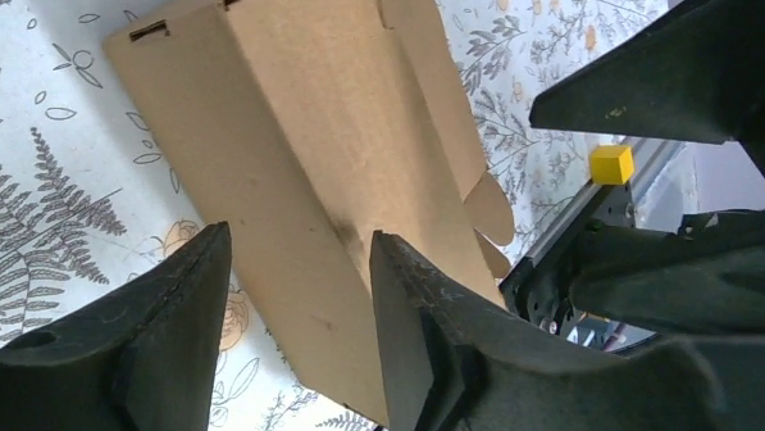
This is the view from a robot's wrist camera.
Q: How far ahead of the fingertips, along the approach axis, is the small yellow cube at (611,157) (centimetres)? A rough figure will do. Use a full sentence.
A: The gripper's remaining advance to be level with the small yellow cube at (611,157) is 22 cm.
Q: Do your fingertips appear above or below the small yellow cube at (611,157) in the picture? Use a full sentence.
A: In the picture, the fingertips are below the small yellow cube at (611,157).
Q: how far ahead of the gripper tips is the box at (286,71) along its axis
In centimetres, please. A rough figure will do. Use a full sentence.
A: The approach depth from the fingertips to the box at (286,71) is about 3 cm.
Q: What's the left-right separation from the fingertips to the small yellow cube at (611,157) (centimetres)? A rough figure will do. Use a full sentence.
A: Measured left/right from the fingertips, the small yellow cube at (611,157) sits 25 cm right.
